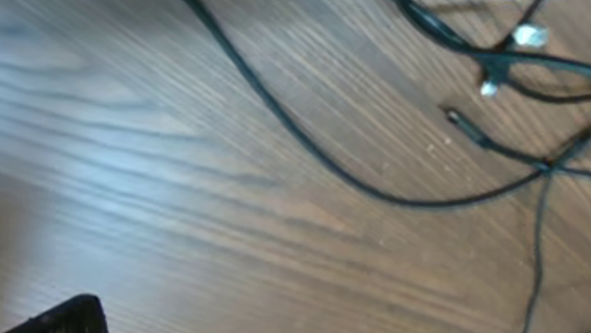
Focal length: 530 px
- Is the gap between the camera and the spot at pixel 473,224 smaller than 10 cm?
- No.
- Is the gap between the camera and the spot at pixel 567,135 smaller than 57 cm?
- Yes.
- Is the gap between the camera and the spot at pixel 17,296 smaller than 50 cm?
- Yes.
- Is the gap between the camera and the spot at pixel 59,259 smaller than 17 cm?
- No.
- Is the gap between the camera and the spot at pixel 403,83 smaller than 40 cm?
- Yes.
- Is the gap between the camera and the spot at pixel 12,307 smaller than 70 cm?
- Yes.
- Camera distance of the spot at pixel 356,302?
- About 36.4 cm.
